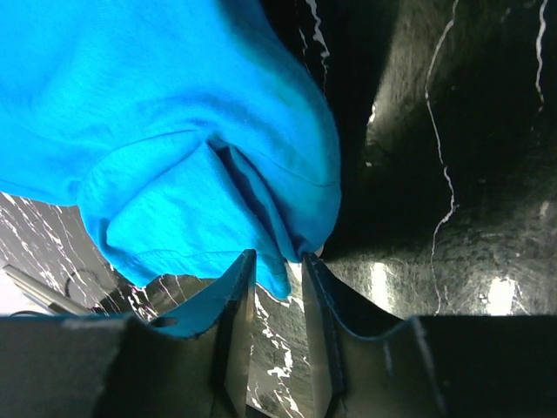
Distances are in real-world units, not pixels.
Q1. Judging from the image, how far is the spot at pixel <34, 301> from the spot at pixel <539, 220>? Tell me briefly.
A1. About 835 millimeters.

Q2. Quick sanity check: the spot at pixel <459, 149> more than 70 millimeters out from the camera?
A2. yes

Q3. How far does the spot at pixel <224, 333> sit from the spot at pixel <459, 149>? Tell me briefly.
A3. 77 millimeters or so.

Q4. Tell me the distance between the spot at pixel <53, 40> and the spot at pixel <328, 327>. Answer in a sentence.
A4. I get 175 millimeters.

